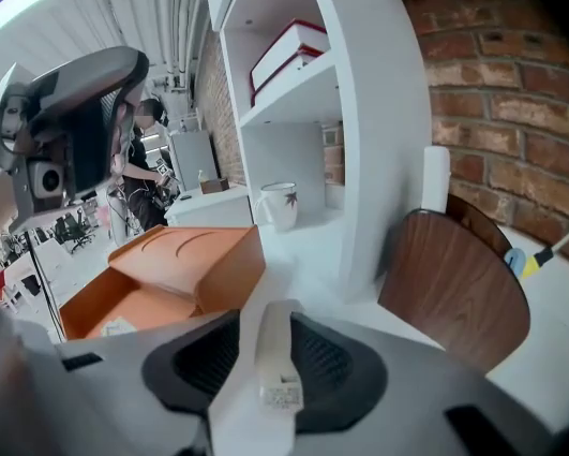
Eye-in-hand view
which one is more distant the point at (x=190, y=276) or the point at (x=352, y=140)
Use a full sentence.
In terms of distance to the camera, between the point at (x=190, y=276) and the point at (x=352, y=140) the larger belongs to the point at (x=190, y=276).
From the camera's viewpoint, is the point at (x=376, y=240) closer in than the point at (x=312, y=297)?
Yes.
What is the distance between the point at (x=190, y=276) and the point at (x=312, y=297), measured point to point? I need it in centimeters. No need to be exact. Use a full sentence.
The 3D distance between the point at (x=190, y=276) and the point at (x=312, y=297) comes to 15 cm.
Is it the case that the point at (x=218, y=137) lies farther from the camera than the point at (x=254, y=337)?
Yes.
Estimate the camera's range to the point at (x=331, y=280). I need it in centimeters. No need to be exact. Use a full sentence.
The range from the camera to the point at (x=331, y=280) is 22 cm.
